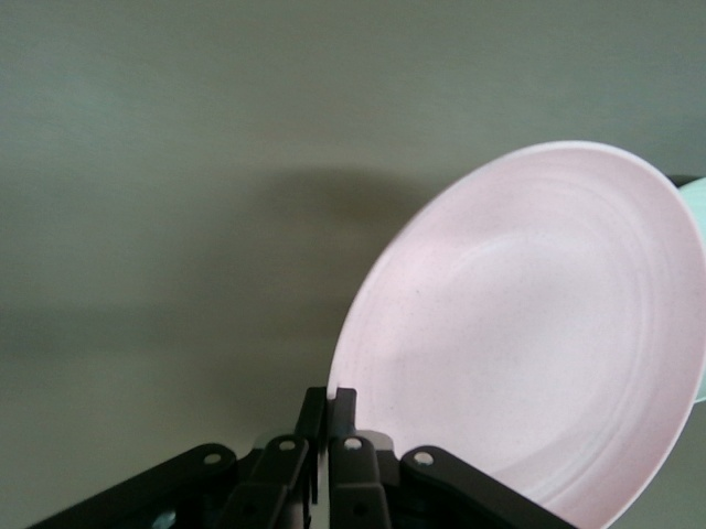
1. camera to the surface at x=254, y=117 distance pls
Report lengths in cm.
26.9 centimetres
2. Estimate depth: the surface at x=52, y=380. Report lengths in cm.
28.6 centimetres
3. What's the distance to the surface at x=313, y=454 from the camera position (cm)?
12.7 centimetres
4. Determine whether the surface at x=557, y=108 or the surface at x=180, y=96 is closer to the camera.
the surface at x=180, y=96
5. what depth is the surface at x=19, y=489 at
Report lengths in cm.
30.2 centimetres
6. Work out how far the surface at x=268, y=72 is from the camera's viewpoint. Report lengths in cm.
26.4 centimetres
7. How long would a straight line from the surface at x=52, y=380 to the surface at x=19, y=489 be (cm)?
8.9 centimetres
